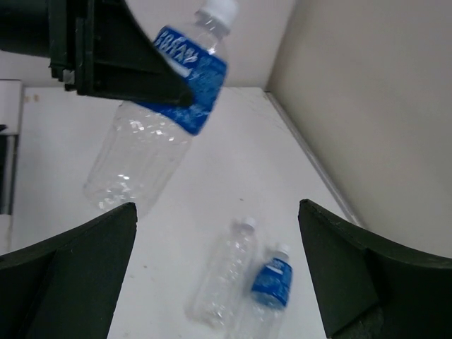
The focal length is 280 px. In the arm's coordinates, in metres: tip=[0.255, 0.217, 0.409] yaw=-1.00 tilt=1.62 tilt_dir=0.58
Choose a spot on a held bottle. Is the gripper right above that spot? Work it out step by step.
Held bottle: pixel (163, 112)
Where the gripper would land: below the image
Offset right in the image ≈ -0.041 m
Offset up in the image ≈ 0.105 m
Image right, in the arm's axes = (cos(yaw), sin(yaw)) = (cos(-1.00), sin(-1.00)) = (0.540, -0.841)
Image up, in the arm's axes = (-sin(yaw), cos(yaw)) = (0.841, 0.540)
Move = offset right × image right + offset up × image up = -0.041 × (0.540, -0.841) + 0.105 × (0.841, 0.540) = (0.066, 0.091) m
Target = tip + move = (0.255, 0.217) + (0.066, 0.091) = (0.321, 0.308) m
Length of the move = √(0.066² + 0.091²) = 0.112 m
Lined up (within 0.02 m)? 0.112 ≥ 0.02, so no
